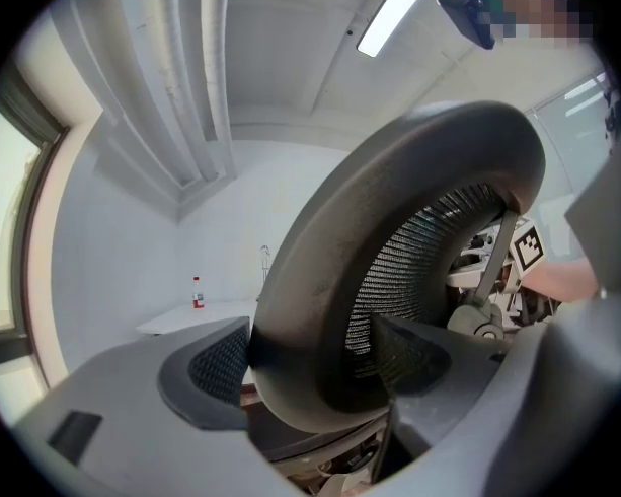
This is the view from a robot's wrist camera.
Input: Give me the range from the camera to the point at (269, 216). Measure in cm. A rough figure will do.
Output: That's 135 cm.
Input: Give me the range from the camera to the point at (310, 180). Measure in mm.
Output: Depth: 1533 mm.
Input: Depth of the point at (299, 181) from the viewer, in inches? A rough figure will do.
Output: Around 59 in.
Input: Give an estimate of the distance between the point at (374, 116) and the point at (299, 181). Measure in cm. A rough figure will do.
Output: The distance is about 212 cm.
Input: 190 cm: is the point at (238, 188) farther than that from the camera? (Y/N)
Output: N
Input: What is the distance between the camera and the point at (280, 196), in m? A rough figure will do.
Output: Roughly 1.41 m.
